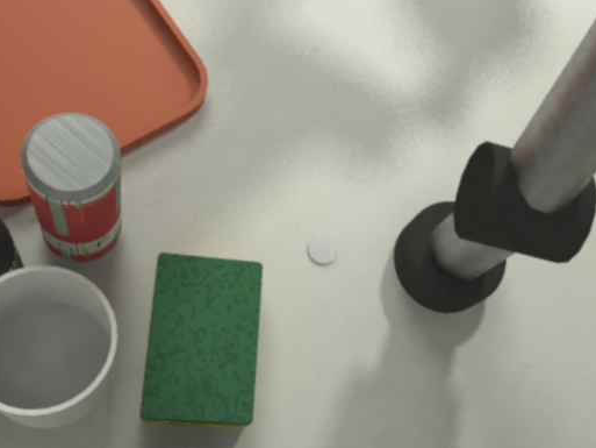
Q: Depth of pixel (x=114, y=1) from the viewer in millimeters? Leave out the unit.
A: 632
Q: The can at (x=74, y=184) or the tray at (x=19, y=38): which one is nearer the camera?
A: can
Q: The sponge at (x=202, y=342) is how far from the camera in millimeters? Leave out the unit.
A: 533
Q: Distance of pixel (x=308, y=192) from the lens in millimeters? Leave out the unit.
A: 618
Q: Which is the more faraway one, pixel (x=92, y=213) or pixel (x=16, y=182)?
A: pixel (x=16, y=182)
